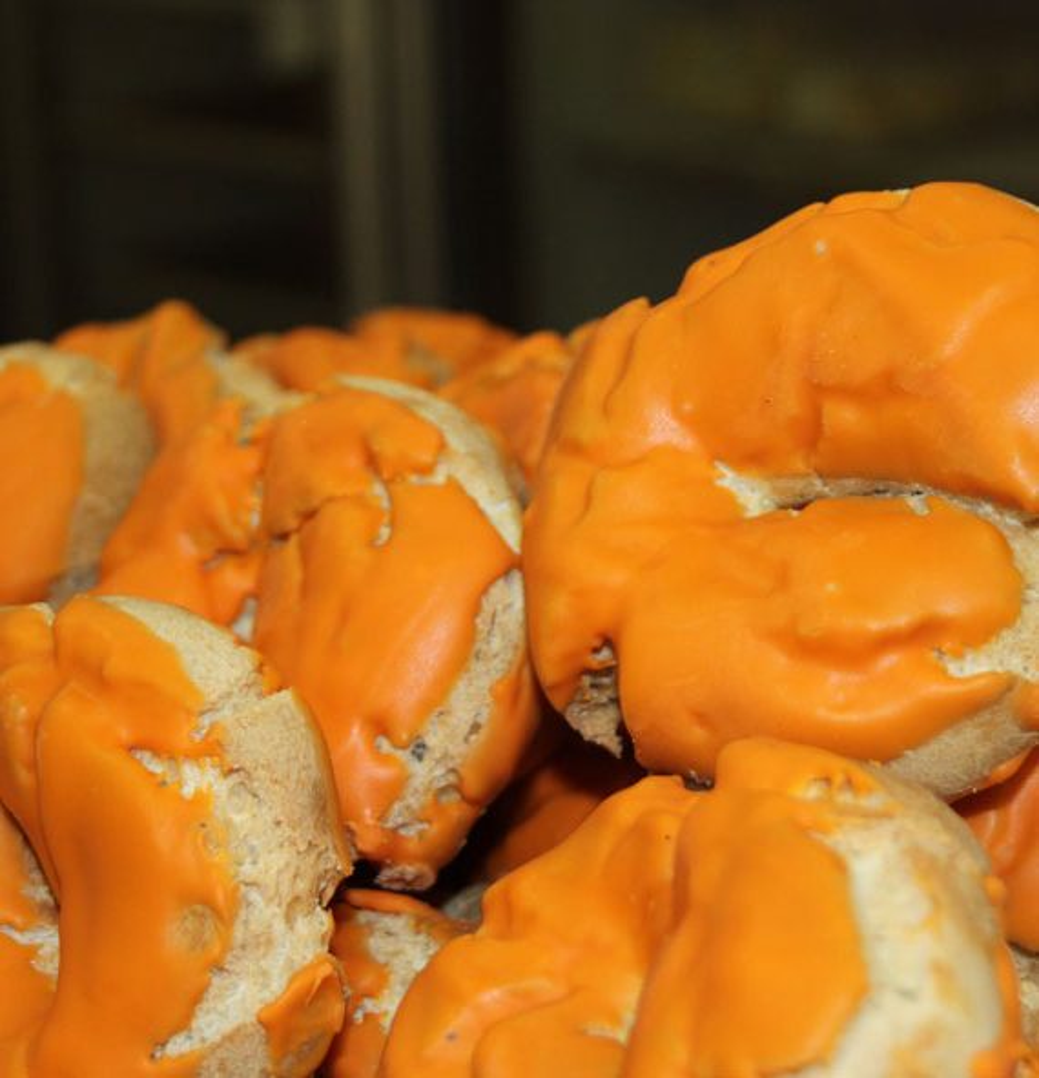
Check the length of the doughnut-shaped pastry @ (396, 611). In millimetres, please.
The longest side of the doughnut-shaped pastry @ (396, 611) is approximately 82 millimetres.
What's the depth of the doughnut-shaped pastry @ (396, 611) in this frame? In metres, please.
The camera is separated from the doughnut-shaped pastry @ (396, 611) by 0.431 metres.
